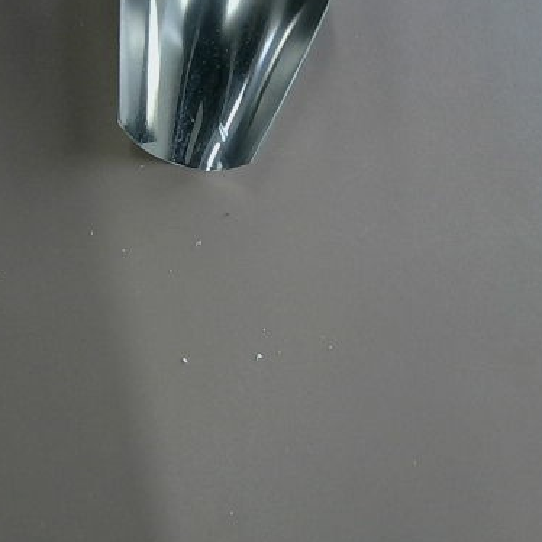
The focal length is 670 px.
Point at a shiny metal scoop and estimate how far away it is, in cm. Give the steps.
Location: (226, 13)
Edge pixels: (121, 8), (325, 14)
Span in pixels = sqrt((325 - 121)^2 + (14 - 8)^2) = 204 px
Real span: about 9.5 cm
Distance from the camera = focal length * real span / span in pixels = 670 * 9.5 / 204 = 31.2 cm
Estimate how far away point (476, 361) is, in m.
0.36
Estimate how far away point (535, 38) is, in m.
0.34
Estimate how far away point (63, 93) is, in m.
0.34
